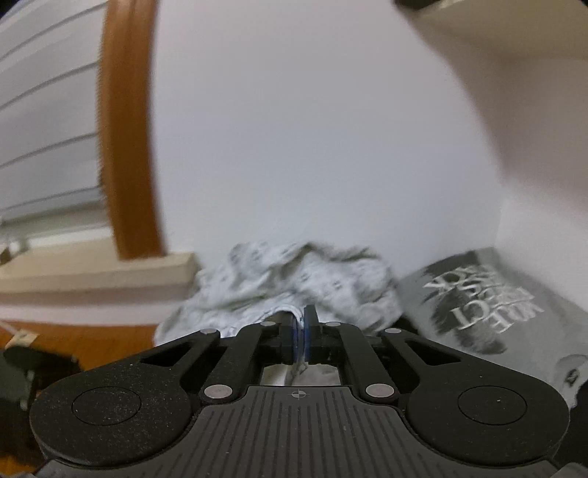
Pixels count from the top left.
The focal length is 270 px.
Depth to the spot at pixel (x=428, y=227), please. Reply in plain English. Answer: It's roughly 0.381 m from the lens.
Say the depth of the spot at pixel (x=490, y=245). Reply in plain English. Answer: 0.423 m or so.
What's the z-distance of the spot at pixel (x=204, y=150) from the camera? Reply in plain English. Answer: I'd estimate 0.285 m.
